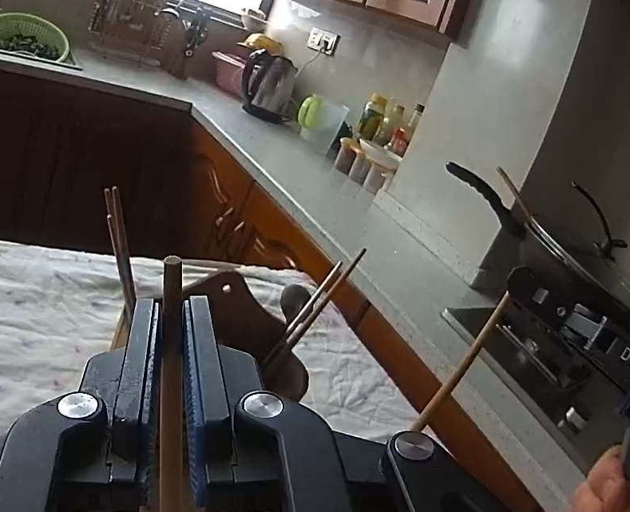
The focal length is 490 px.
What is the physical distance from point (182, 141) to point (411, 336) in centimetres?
98.2

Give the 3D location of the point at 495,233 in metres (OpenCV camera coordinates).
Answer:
(0.390, -0.035, 1.007)

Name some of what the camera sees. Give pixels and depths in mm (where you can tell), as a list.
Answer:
- light wooden chopstick (169,427)
- pan (556,243): 742 mm
- brown wooden utensil holder (246,307): 398 mm

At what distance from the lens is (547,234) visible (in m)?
0.766

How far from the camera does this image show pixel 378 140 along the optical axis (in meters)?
1.510

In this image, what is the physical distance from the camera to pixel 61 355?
0.444 m

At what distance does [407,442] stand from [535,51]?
1068 mm

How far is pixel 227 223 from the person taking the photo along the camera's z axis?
3.983ft

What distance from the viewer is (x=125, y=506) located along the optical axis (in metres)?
0.069

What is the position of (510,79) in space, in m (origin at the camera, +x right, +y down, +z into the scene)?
(0.451, -0.355, 0.978)

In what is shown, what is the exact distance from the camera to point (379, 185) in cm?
133.0

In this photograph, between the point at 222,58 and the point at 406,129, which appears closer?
the point at 406,129

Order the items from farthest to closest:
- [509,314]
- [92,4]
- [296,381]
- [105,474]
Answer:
1. [92,4]
2. [509,314]
3. [296,381]
4. [105,474]

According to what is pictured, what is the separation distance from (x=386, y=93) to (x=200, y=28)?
2.336ft

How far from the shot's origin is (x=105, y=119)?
128.8 cm

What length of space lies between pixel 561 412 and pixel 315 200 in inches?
26.43

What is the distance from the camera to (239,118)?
149.0 cm

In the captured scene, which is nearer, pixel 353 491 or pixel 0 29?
pixel 353 491
